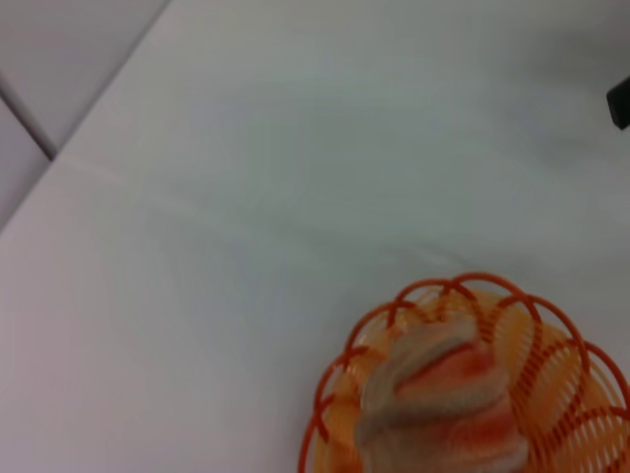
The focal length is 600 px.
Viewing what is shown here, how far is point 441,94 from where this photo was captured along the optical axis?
1.247ft

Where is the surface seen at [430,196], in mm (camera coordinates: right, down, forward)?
(70, -25, 344)

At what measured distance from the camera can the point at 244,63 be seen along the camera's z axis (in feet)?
1.345

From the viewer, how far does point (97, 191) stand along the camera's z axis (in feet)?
1.208

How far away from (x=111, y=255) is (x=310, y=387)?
139 millimetres

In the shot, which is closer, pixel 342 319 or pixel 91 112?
pixel 342 319

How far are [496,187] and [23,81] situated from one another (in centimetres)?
27.2

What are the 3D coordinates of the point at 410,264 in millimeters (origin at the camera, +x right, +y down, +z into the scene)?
(55, 14, 325)

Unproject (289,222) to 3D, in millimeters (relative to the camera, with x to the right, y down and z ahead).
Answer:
(-11, -10, 345)

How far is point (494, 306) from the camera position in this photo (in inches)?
11.83

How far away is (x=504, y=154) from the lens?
0.353 meters

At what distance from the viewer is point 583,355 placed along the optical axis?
11.21 inches

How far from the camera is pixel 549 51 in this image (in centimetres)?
38.8

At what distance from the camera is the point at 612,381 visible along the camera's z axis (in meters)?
0.285

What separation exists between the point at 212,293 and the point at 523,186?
0.605 feet

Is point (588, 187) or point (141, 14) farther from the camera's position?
point (141, 14)

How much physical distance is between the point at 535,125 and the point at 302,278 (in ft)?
0.553

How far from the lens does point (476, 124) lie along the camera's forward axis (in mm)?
366

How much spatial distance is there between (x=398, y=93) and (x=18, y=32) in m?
0.222

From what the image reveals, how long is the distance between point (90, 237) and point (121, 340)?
0.070 metres

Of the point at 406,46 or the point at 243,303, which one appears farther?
the point at 406,46
